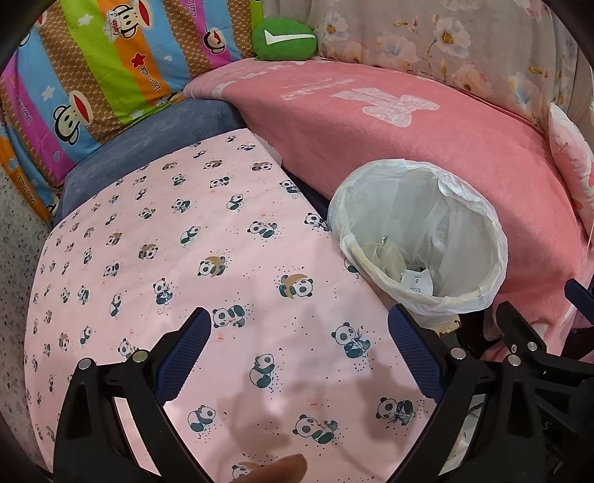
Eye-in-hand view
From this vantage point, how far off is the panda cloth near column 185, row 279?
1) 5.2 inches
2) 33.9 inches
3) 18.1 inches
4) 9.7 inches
4) 9.7 inches

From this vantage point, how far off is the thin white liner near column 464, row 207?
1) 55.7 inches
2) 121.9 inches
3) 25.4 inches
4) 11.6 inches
4) 11.6 inches

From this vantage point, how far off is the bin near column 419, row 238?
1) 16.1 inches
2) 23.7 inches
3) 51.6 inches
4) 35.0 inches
1) 16.1 inches

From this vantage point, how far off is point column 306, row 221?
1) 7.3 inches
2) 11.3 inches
2) 11.3 inches

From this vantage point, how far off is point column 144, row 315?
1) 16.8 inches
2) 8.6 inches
2) 8.6 inches

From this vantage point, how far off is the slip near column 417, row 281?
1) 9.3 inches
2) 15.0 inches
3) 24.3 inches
2) 15.0 inches

